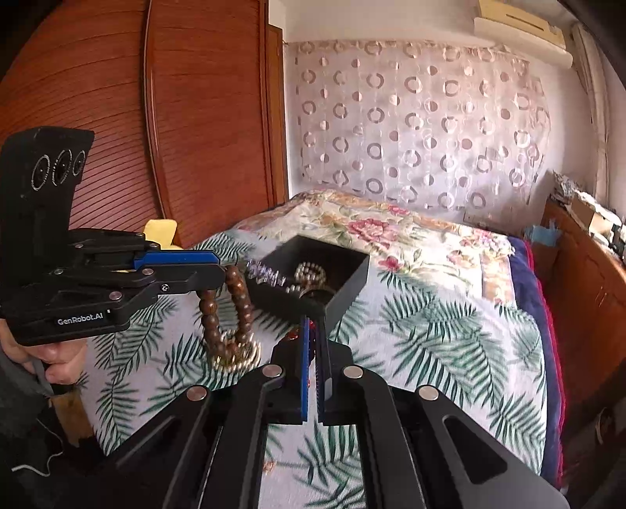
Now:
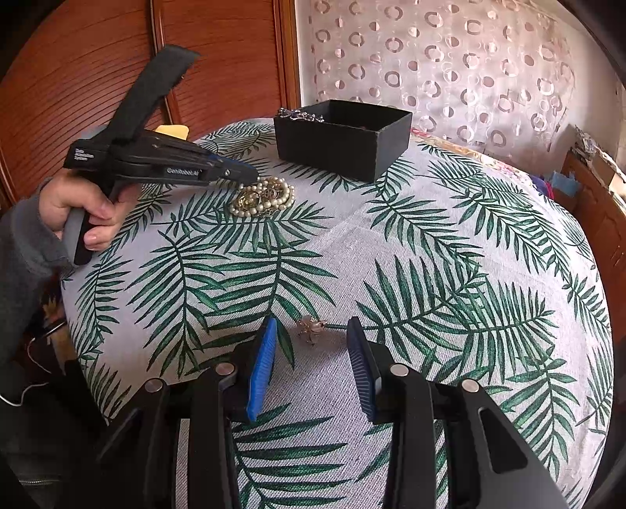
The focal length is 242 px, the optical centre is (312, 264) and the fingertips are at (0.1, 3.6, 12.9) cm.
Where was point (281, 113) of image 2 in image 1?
[249, 270]
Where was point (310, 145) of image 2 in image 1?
[273, 303]
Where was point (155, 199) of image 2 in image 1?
[149, 329]
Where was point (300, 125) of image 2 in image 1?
[264, 288]
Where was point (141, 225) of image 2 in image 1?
[141, 356]
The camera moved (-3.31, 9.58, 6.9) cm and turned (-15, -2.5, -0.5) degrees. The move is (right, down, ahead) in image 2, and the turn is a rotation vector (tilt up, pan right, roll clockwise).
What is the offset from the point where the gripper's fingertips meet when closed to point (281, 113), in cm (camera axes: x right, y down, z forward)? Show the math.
In image 1: (249, 270)
Lens distortion: too large to triangulate
Depth by eye ~ 23.0 cm
Right of the camera ~ -3.4 cm
Down from the camera ~ -16.8 cm
Offset = (right, down, depth) - fingertips = (-3.4, -16.8, 23.0) - (0.1, 3.6, 12.9) = (-3.5, -20.4, 10.1) cm
Between the fingers? no
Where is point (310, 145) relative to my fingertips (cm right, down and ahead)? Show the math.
In image 1: (273, 303)
Lens distortion: too large to triangulate
Depth by eye ~ 23.6 cm
Right of the camera ~ -0.2 cm
Down from the camera ~ -12.7 cm
Offset = (right, down, depth) - fingertips = (-0.2, -12.7, 23.6) - (0.1, 3.6, 12.9) = (-0.3, -16.3, 10.7) cm
Between the fingers? no
